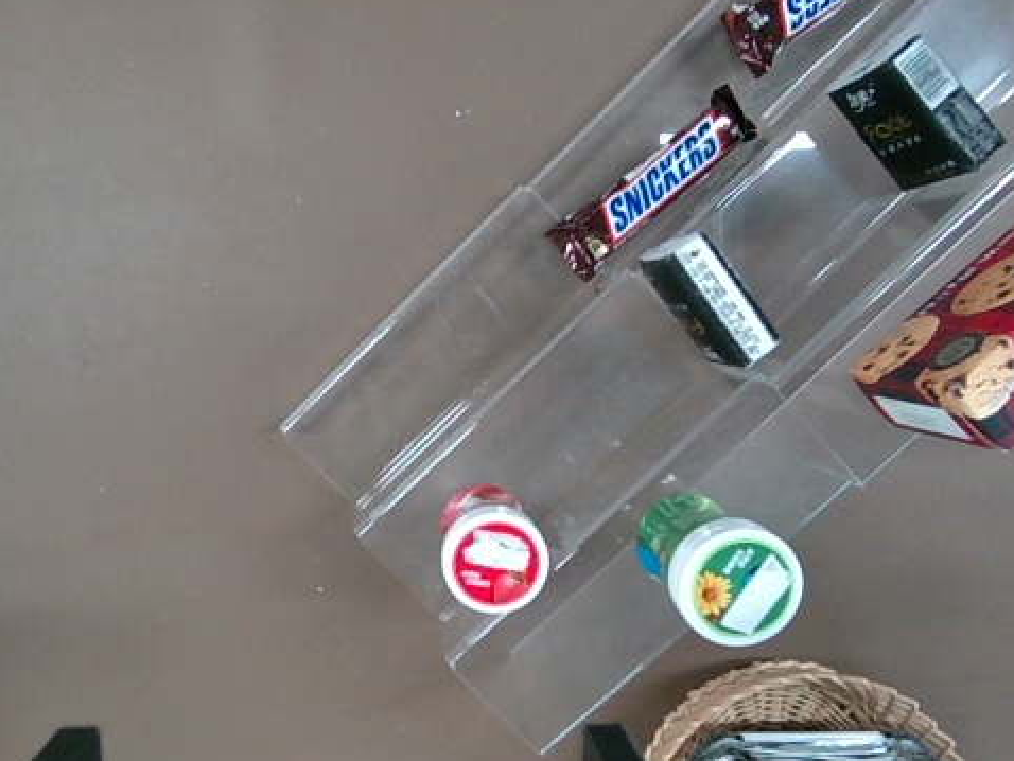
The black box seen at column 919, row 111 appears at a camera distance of 406mm.
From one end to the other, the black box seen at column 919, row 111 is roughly 72mm.
